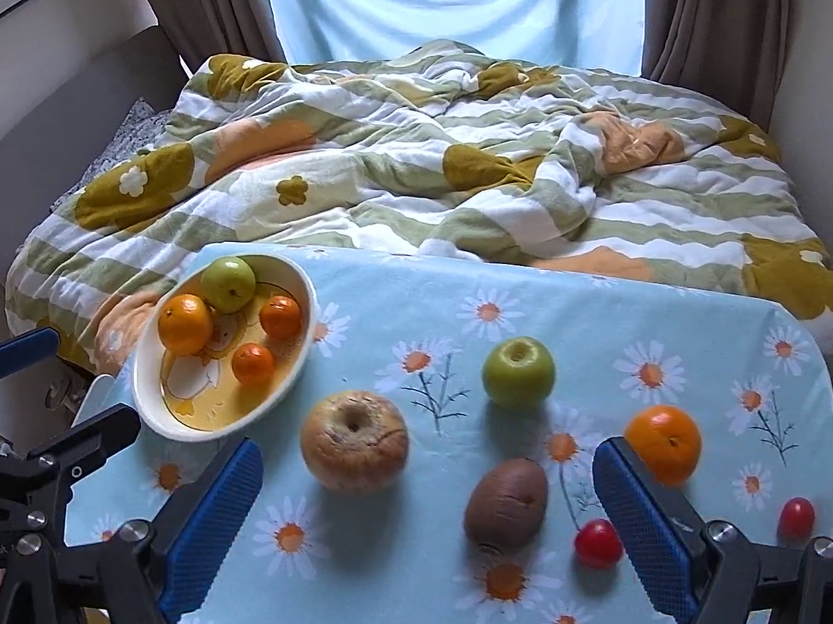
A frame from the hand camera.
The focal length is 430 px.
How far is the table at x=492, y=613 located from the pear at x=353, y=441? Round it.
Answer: ~15 cm
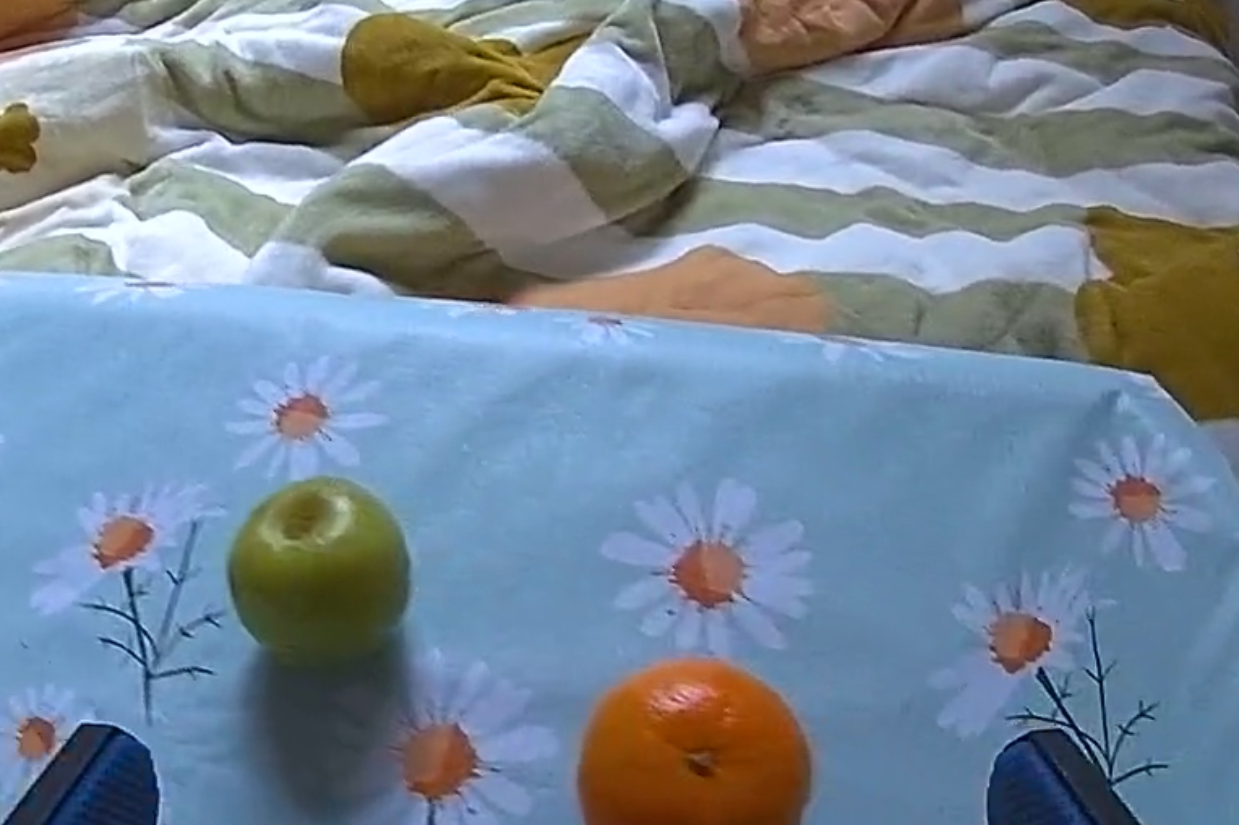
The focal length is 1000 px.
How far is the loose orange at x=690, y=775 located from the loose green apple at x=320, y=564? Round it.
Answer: ~11 cm
